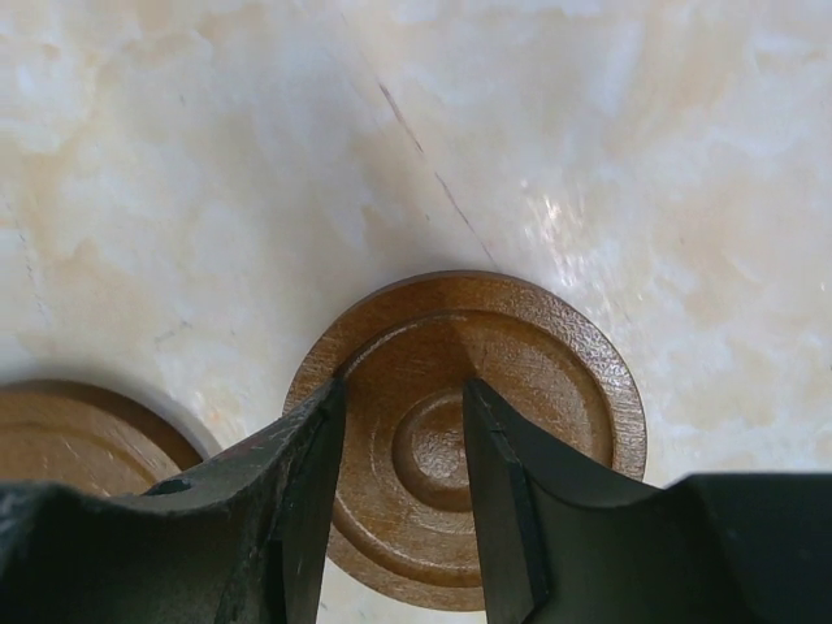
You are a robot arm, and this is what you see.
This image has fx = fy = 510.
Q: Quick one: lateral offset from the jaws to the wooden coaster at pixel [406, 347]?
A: 0.001 metres to the right
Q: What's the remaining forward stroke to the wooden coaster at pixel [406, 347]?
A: 0.008 metres
